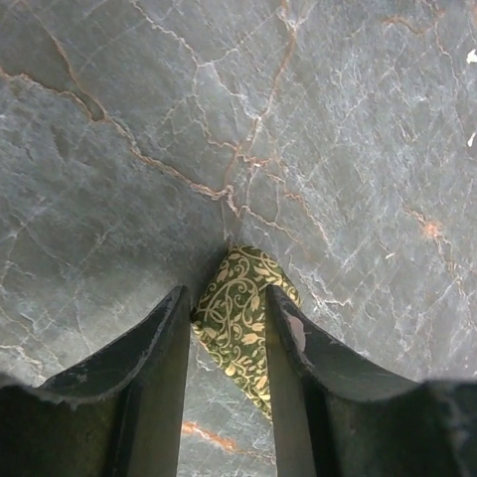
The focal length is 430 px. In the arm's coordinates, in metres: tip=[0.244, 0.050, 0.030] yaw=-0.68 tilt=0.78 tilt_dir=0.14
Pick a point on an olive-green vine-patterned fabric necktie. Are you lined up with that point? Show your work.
Olive-green vine-patterned fabric necktie: pixel (229, 315)
Going straight down, the gripper lands at: (192, 270)
Error right in the picture ≈ 0.003 m
Error up in the picture ≈ -0.012 m
Picture right, in the arm's axes = (cos(yaw), sin(yaw)) = (cos(-0.68), sin(-0.68)) = (0.778, -0.629)
Picture up, in the arm's axes = (-sin(yaw), cos(yaw)) = (0.629, 0.778)
Move = error right * picture right + error up * picture up = 0.003 * (0.778, -0.629) + (-0.012) * (0.629, 0.778) = (-0.005, -0.011) m
New position = tip + move = (0.244, 0.050) + (-0.005, -0.011) = (0.239, 0.039) m
Distance to move = sqrt((-0.005)^2 + (-0.011)^2) = 0.012 m
Lined up (within 0.02 m)? 0.012 < 0.02, so yes
